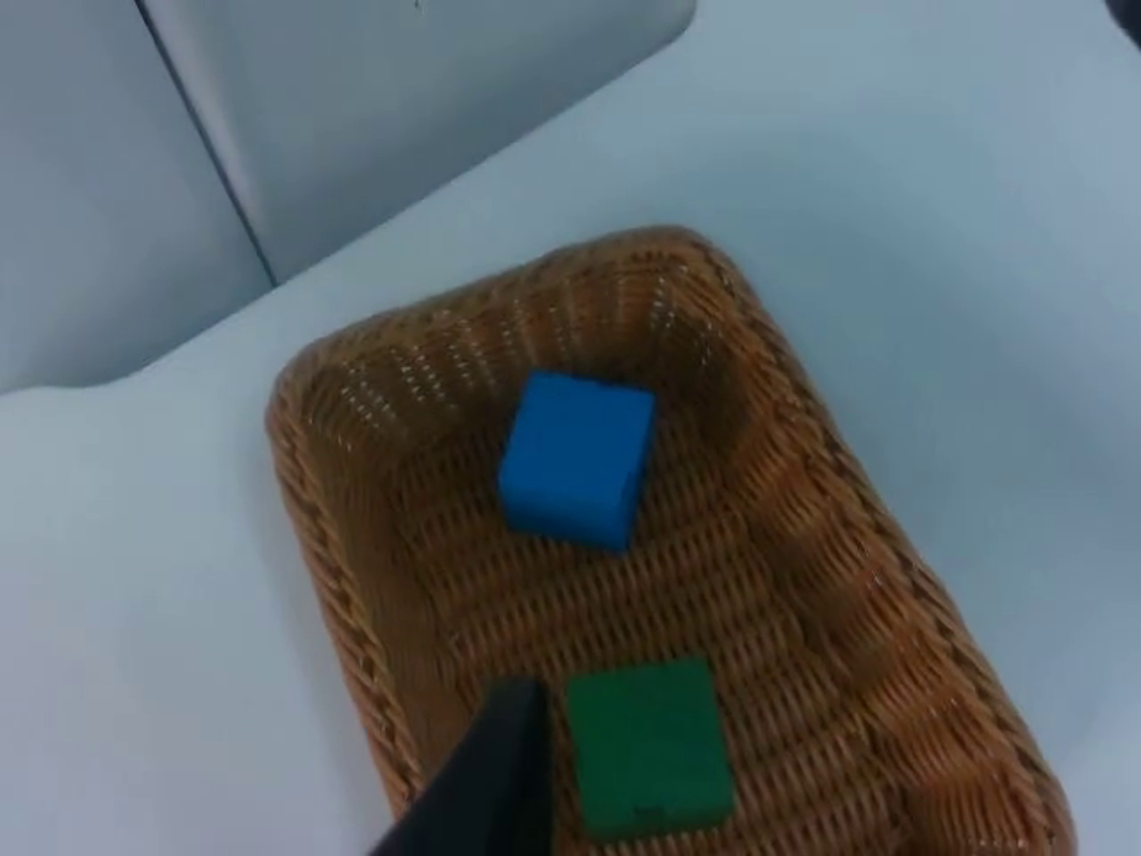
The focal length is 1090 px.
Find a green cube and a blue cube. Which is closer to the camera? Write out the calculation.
Green cube: pixel (651, 744), depth ≈ 35.8 cm
Blue cube: pixel (576, 455), depth ≈ 40.6 cm
Comparison: 35.8 < 40.6
Closer to the camera: green cube
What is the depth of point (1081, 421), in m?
0.476
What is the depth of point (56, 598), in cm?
45.5
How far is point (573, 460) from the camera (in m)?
0.405
